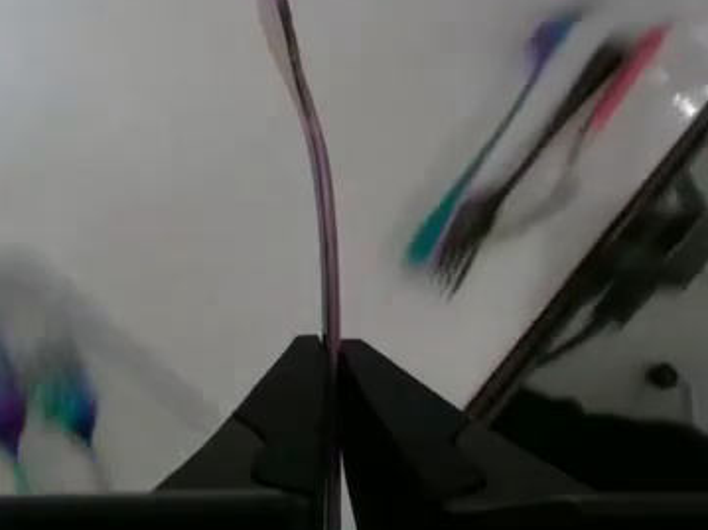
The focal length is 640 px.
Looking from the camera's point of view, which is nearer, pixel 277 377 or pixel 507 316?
pixel 277 377

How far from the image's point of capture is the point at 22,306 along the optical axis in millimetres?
292

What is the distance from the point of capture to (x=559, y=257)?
1.376 feet

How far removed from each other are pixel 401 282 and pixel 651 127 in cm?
21.6

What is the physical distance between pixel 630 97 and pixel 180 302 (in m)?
0.326

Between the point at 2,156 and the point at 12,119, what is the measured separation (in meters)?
0.019

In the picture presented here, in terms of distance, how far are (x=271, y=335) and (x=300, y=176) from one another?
89mm

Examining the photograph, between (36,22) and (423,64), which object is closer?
(36,22)

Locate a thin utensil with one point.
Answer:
[324,196]

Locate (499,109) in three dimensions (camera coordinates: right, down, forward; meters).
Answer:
(0.088, -0.096, 0.405)

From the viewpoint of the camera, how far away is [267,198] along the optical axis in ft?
1.130

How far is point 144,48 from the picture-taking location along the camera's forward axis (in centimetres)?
31.9

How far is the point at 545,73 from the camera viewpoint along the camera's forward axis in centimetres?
42.0

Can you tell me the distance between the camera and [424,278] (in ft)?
1.251

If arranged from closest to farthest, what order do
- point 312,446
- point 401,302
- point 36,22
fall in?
point 312,446 → point 36,22 → point 401,302

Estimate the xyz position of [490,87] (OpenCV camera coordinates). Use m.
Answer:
(0.082, -0.109, 0.403)

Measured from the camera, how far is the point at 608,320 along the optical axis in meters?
0.436

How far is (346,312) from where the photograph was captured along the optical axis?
0.361 meters
